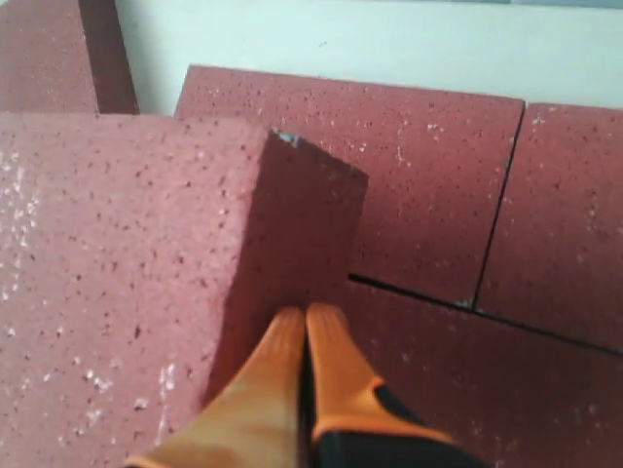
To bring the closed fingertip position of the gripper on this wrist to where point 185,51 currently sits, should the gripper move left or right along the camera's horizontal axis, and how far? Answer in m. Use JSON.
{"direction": "left", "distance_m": 0.108}

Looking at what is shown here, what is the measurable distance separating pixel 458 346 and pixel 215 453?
213 millimetres

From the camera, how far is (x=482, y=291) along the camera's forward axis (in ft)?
0.813

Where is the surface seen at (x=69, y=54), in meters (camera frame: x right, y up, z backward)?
(-0.204, 0.135, -0.410)

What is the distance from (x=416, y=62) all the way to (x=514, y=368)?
198 mm

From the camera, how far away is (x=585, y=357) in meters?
0.225

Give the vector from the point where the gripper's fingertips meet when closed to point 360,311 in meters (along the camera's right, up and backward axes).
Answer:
(0.030, -0.025, -0.155)

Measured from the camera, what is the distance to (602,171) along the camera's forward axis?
0.233 m

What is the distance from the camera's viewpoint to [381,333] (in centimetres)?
26.8

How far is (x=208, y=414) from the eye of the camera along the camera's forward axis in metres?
0.071

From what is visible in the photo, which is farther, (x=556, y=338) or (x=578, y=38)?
(x=578, y=38)

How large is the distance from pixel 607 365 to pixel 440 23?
22.4 cm

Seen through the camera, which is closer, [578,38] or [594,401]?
[594,401]

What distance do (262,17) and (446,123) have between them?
0.643 feet

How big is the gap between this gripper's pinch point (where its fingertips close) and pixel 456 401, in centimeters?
16.1

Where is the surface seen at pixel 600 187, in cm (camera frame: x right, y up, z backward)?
(13.9, 1.2, -23.2)

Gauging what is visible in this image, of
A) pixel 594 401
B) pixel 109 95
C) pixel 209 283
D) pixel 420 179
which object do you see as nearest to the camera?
pixel 209 283

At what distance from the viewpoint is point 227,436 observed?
0.213ft

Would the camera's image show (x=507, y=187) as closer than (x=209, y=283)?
No

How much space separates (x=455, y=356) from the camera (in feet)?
0.821

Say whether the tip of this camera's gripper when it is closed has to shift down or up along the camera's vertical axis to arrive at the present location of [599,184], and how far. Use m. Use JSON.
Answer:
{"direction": "up", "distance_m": 0.045}

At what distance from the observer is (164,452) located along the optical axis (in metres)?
0.060

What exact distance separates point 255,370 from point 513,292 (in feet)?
0.634

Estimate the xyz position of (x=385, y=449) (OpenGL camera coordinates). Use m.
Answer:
(0.010, -0.031, -0.063)

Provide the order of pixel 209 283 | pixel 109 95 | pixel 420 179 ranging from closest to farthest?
pixel 209 283, pixel 420 179, pixel 109 95

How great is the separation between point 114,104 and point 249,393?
1.267ft

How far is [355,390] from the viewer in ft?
0.261
